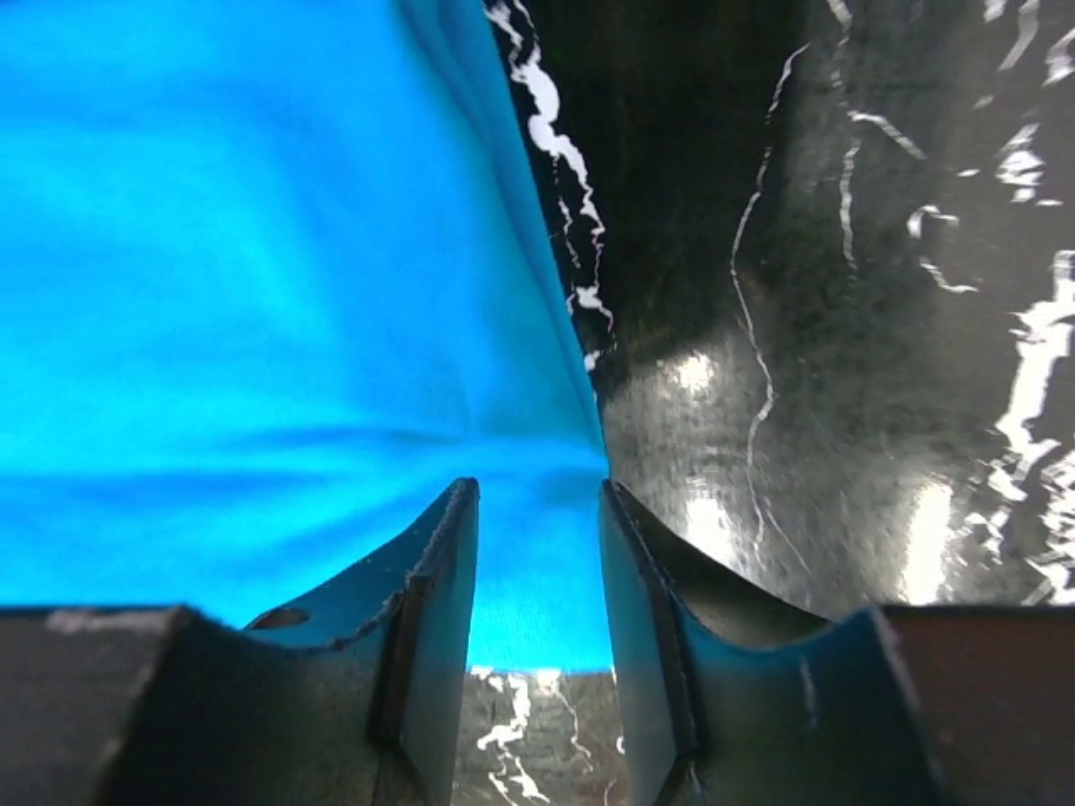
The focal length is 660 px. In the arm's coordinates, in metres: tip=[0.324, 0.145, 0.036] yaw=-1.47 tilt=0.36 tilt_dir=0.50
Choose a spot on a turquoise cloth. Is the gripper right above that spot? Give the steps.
Turquoise cloth: pixel (286, 314)
Spot straight below the gripper: (545, 458)
Gap right in the picture ~ -0.059 m
Gap up in the picture ~ 0.036 m
Picture right, in the arm's axes = (cos(yaw), sin(yaw)) = (cos(-1.47), sin(-1.47)) = (0.101, -0.995)
Picture up, in the arm's axes = (-sin(yaw), cos(yaw)) = (0.995, 0.101)
Move = gap right * picture right + gap up * picture up = -0.059 * (0.101, -0.995) + 0.036 * (0.995, 0.101) = (0.030, 0.062) m
Target = tip + move = (0.324, 0.145) + (0.030, 0.062) = (0.354, 0.207) m
Distance to move = sqrt(0.030**2 + 0.062**2) = 0.069 m
Lined up (within 0.02 m)? 0.069 >= 0.02, so no
